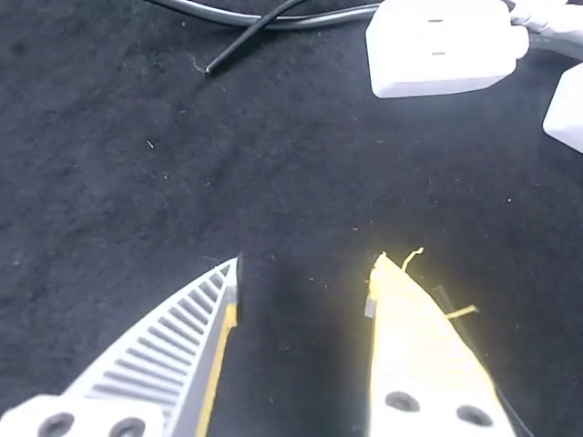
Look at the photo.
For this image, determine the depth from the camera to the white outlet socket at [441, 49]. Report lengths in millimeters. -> 146 millimetres
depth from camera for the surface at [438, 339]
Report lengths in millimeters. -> 91 millimetres
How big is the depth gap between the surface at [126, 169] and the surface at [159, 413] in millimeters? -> 81 millimetres
